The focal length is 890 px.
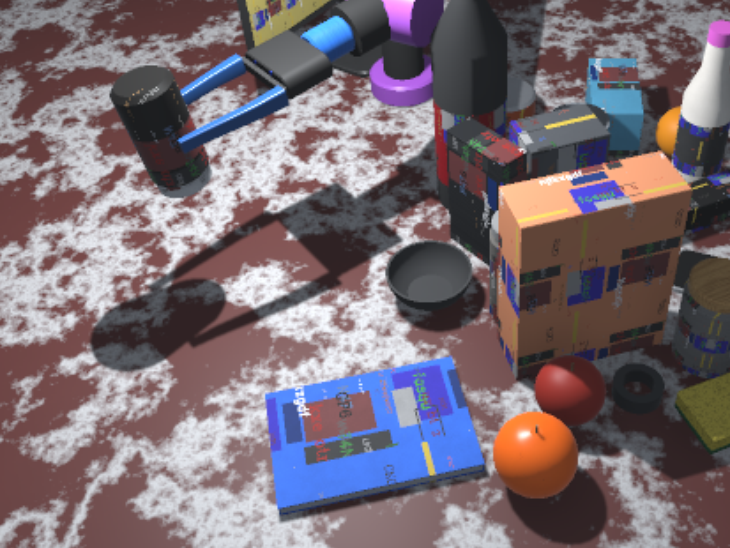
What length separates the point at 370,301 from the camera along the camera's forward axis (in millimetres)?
1042

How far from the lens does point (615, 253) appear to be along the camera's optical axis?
83.8cm

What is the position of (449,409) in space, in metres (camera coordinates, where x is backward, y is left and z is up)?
(-0.909, -0.087, -0.137)

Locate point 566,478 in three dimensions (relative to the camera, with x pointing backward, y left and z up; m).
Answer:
(-0.806, -0.182, -0.184)

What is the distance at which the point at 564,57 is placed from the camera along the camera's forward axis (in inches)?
53.79

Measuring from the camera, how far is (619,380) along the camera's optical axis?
0.904 m

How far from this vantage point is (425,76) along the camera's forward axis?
1.300 metres

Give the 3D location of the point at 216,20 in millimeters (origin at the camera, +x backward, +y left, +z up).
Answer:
(-1545, 257, 440)

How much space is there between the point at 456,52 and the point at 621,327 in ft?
1.134

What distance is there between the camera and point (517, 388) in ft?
3.067

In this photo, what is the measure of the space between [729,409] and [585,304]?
0.170m

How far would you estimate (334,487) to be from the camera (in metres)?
0.861

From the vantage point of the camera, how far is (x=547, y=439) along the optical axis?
0.804 m

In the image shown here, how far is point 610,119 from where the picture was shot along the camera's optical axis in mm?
1143

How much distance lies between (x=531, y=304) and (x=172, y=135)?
0.393 m

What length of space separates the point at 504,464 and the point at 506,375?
15.1cm
